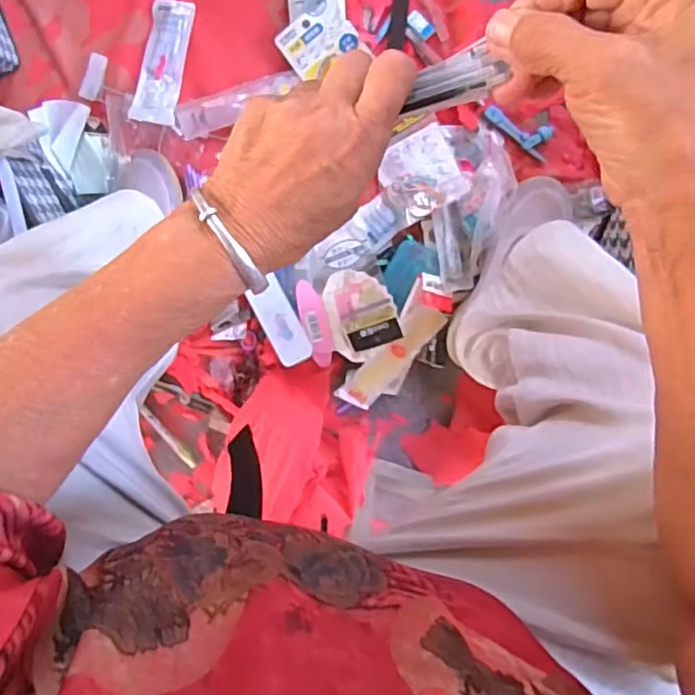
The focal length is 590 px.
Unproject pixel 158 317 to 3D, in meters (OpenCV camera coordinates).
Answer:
(-0.089, -0.014, 0.267)

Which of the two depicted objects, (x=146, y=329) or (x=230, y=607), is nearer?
(x=230, y=607)

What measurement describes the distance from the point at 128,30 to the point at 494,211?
19.10 inches

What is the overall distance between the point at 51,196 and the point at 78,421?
42.2 cm

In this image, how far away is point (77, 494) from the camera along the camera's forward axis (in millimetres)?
342

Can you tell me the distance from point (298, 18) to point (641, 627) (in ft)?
2.073

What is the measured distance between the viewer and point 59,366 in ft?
0.827

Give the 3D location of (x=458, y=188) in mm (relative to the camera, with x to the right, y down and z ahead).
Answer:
(117, -179, 673)

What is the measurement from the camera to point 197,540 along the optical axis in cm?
28.1

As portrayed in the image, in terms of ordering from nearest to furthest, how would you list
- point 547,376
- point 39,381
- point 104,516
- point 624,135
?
point 624,135 < point 39,381 < point 104,516 < point 547,376

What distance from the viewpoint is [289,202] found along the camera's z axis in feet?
0.871

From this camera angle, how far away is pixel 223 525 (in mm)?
299

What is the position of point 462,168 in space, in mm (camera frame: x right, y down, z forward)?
(124, -205, 687)

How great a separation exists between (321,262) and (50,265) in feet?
1.118

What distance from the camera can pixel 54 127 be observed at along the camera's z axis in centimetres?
66.0

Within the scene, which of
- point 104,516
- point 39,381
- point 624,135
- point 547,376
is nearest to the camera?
point 624,135

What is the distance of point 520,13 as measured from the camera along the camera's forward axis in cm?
23.7

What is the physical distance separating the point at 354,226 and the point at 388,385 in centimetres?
20.0

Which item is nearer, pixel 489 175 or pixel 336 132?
pixel 336 132

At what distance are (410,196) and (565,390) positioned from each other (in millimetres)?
341

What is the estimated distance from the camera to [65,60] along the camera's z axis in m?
0.659

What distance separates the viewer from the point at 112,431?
0.373m

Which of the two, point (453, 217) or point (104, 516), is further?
point (453, 217)
